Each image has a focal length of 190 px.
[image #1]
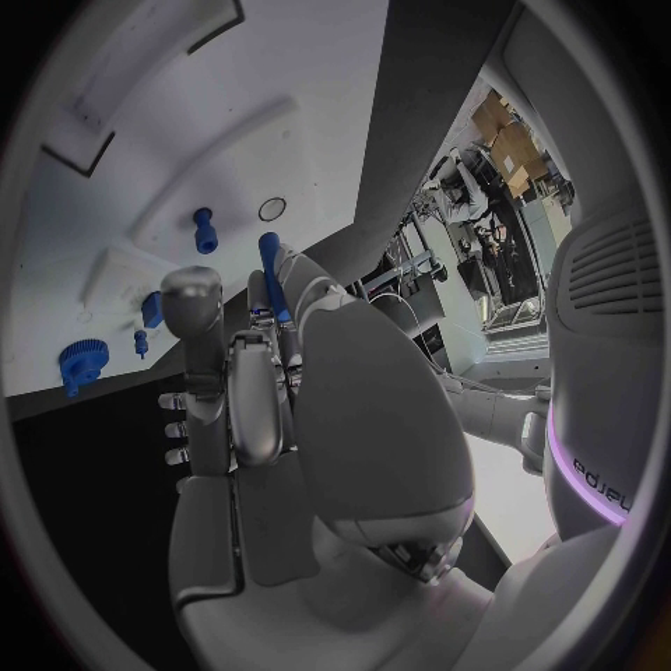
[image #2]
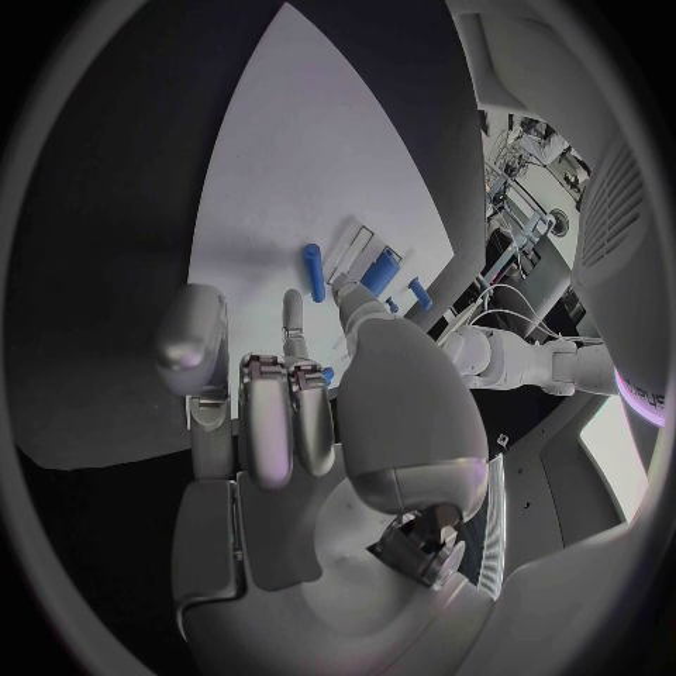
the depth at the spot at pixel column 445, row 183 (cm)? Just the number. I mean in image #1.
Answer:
196.8
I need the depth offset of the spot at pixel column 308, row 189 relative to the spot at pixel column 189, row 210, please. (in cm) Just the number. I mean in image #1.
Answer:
5.0
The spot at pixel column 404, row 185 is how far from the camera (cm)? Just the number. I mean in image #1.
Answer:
20.0
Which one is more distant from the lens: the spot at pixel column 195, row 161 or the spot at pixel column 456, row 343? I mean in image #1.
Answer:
spot at pixel column 456, row 343
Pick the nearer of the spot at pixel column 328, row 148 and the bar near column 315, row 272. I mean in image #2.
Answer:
spot at pixel column 328, row 148
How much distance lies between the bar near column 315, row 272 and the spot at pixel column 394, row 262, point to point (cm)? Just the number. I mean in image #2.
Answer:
8.2
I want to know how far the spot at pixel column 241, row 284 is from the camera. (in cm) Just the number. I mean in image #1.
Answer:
21.2
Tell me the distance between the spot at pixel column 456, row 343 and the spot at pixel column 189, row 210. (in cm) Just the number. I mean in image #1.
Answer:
364.3
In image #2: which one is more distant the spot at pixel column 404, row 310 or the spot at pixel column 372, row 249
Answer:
spot at pixel column 404, row 310
